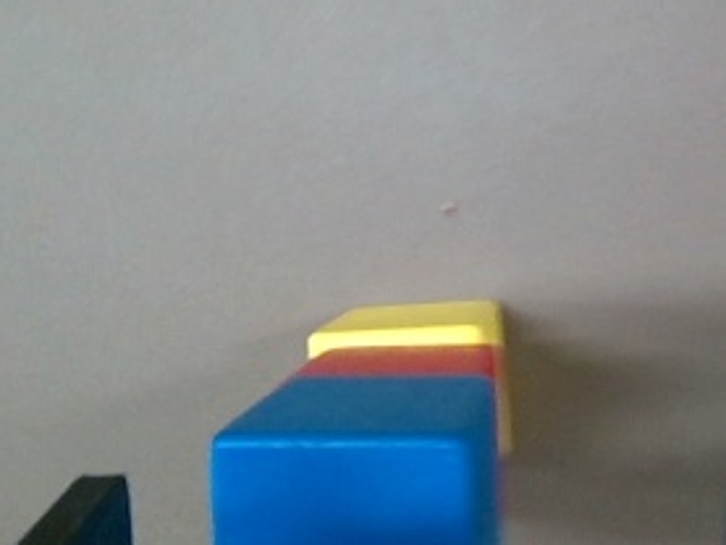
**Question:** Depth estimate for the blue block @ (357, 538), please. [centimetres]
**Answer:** 18.0 centimetres

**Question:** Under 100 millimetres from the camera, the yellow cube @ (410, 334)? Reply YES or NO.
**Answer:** NO

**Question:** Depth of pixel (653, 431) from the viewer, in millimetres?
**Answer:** 327 millimetres

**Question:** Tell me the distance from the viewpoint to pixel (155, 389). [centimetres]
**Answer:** 36.7 centimetres

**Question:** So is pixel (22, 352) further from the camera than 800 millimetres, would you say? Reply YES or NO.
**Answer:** NO

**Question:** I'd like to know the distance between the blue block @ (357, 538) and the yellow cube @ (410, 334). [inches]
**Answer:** 4.7 inches

